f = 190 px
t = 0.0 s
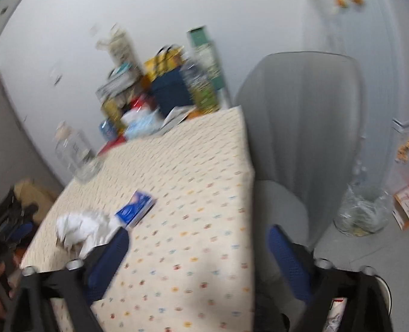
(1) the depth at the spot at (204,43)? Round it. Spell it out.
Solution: Seventy-eight centimetres.
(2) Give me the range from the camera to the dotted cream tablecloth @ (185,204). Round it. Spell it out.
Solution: Thirty-one centimetres.
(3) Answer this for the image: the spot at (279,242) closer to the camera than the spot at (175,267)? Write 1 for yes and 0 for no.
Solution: 1
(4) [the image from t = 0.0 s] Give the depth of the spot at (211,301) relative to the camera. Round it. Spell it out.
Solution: Sixteen centimetres.
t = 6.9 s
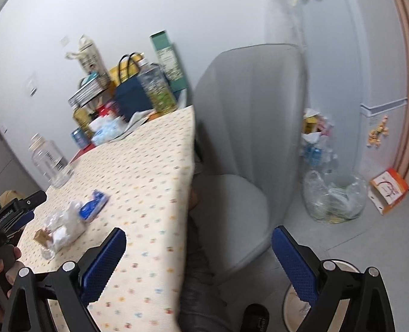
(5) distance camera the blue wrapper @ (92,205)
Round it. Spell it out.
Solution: Thirty-two centimetres.
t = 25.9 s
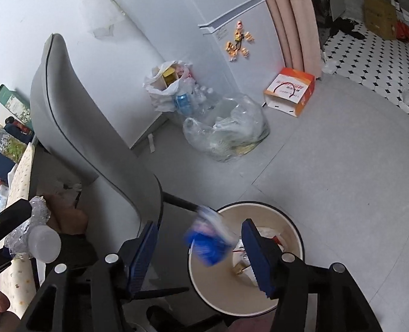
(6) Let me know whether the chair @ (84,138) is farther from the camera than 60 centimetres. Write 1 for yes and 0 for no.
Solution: 0
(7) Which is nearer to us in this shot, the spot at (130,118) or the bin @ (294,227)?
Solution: The bin @ (294,227).
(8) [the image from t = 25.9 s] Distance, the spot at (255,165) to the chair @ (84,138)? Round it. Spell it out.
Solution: Seventy-two centimetres.
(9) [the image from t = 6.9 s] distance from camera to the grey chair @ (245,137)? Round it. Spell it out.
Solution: Fifty-nine centimetres.
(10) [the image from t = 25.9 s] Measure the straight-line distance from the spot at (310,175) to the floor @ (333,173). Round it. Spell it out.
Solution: Eleven centimetres.
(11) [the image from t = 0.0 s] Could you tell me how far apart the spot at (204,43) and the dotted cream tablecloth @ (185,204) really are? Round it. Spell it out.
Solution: Eighty-three centimetres.
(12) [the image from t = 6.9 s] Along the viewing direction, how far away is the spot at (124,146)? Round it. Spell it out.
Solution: Fifty-six centimetres.
